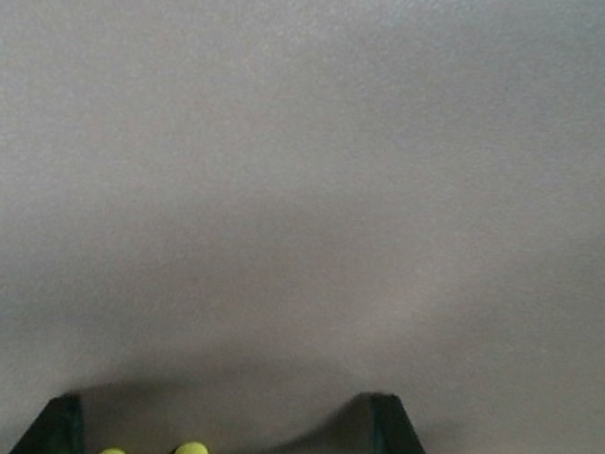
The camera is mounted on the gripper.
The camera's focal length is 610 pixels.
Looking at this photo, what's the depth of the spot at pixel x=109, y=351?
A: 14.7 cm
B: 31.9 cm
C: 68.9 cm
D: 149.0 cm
A
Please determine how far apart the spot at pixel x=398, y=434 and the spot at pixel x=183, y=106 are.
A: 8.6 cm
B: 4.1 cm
A
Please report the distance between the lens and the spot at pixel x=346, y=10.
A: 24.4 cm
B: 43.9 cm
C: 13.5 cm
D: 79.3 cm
C
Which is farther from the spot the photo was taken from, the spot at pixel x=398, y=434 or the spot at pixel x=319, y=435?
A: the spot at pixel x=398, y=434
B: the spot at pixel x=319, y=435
B
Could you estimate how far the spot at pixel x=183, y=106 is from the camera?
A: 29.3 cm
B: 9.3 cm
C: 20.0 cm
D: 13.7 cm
D
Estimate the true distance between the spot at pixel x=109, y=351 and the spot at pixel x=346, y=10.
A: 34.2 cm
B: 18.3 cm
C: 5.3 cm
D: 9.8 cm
D
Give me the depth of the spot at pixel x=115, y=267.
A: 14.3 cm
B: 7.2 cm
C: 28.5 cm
A
